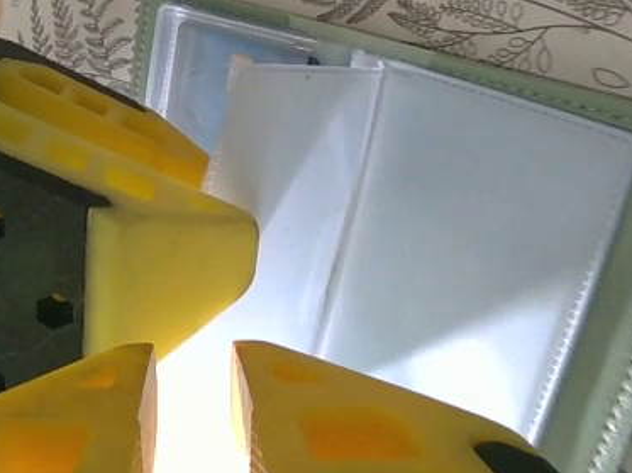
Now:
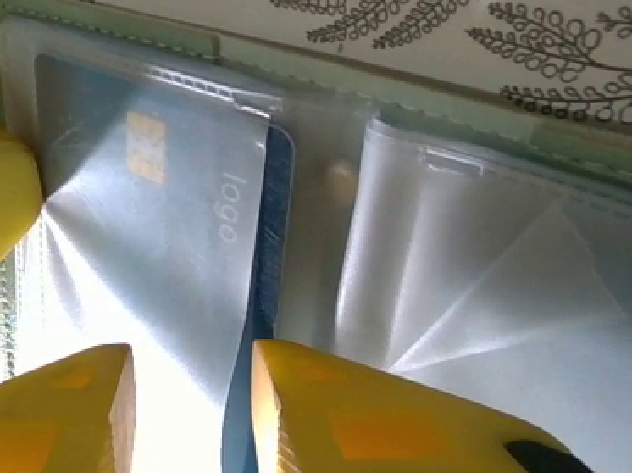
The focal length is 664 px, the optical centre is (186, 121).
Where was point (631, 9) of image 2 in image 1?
[452, 1]
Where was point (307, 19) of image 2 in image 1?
[317, 9]
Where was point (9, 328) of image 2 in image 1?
hidden
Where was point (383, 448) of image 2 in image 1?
on the gripper
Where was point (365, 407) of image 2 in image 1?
on the gripper
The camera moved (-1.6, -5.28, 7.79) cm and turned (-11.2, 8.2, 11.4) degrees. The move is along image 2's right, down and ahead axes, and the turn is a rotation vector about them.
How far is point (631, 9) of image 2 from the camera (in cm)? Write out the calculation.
Match in image 1: (452, 1)
Lens distortion: too large to triangulate
Depth by eye: about 6.7 cm
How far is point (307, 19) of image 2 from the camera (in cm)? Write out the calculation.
Match in image 1: (317, 9)
Lens distortion: small
With the camera's turn undone = (317, 9) rotated by (11.2, -8.2, -11.4) degrees = (186, -143)
Shift in y = -143 - 19 = -162 px
Pixels from centre = -143 - 121 = -264 px
Depth = (focal length * move down - pixels from centre * move ahead) / shift = (664 * (-5.28) - (-264) * 7.79) / (-162) = (-3505.92 - (-2056.56)) / (-162) = -1449.36 / (-162) = 8.9 cm
